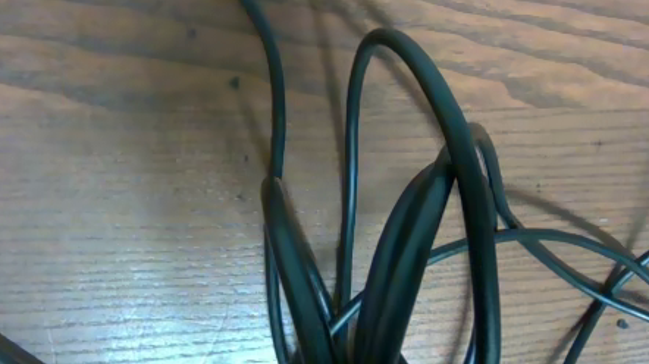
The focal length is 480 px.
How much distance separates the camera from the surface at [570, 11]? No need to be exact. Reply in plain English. The picture puts the surface at [570, 11] at a depth of 215 mm.
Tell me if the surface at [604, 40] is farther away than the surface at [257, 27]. Yes.
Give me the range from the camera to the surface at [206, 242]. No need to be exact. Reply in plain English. The surface at [206, 242] has a depth from the camera of 186 mm.
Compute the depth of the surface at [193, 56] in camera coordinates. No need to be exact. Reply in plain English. The range from the camera to the surface at [193, 56] is 184 mm.
